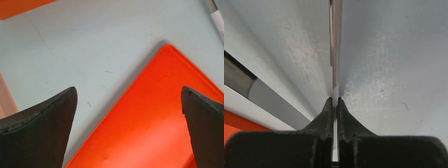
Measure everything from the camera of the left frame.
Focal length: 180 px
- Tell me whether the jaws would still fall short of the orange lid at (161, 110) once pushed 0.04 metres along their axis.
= yes
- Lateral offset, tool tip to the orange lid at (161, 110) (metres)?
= right: 0.062
